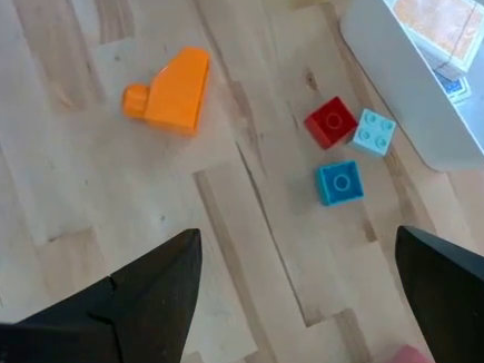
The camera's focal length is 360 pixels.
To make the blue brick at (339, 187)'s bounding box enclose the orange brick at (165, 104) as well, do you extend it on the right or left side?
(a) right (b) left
b
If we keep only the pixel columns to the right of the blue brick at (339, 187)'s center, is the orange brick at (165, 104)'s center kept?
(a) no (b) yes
a
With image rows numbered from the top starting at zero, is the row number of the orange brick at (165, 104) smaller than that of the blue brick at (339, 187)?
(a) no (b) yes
b
